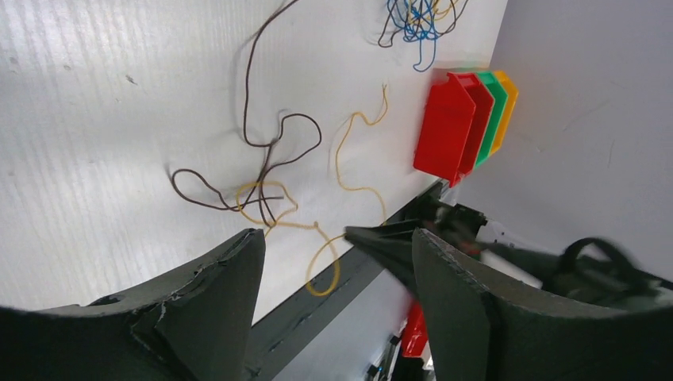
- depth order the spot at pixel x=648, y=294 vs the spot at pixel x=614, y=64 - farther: The spot at pixel x=614, y=64.
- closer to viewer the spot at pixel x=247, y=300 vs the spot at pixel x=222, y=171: The spot at pixel x=247, y=300.
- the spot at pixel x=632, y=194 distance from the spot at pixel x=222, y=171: 91.3 cm.
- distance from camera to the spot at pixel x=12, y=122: 16.0 cm.
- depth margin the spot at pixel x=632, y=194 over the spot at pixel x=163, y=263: 51.9 cm.
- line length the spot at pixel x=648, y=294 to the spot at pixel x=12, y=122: 36.9 cm.
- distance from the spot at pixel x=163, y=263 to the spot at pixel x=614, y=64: 90.9 cm.
